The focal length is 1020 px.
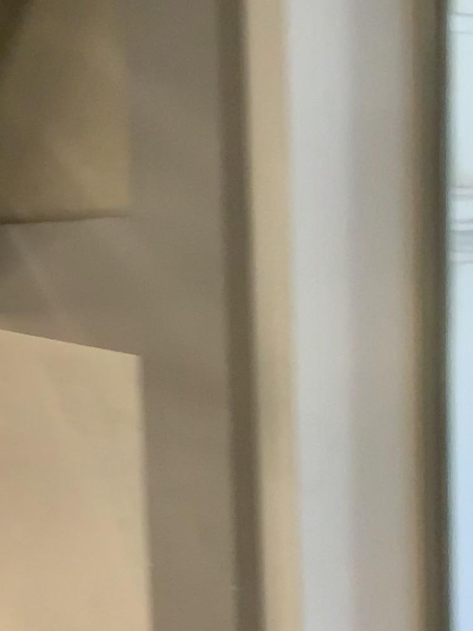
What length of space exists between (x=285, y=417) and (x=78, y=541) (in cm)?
118

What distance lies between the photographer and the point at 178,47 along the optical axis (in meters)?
2.40

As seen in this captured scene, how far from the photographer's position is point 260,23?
2.19 m

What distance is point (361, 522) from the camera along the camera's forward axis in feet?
7.45

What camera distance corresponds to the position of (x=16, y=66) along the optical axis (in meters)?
3.19

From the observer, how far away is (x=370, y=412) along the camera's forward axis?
88.8 inches

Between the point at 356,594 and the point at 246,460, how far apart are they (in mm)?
391

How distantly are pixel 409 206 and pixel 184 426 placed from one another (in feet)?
2.38

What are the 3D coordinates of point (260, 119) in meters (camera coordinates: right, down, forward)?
(0.05, -0.42, 2.22)

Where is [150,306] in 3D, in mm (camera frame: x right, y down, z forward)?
(-212, -21, 2508)

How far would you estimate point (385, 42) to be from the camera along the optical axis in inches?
86.2

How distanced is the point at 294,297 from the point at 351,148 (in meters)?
0.34

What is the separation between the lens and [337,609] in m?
2.27

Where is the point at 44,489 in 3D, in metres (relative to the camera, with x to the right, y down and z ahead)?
(-0.63, 0.57, 3.33)

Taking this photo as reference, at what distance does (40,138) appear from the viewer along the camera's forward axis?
9.91ft

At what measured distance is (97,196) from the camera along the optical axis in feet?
8.61
